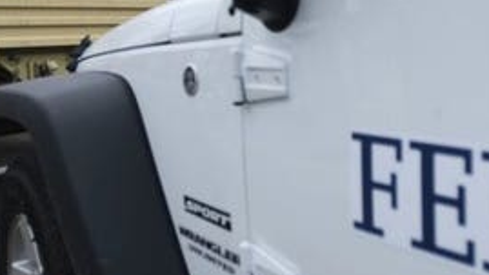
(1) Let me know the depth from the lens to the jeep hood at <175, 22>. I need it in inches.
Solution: About 88.8 inches from the camera.
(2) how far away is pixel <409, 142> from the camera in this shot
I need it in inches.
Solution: That's 63.8 inches.
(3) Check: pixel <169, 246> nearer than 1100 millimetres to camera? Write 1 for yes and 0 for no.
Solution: 0
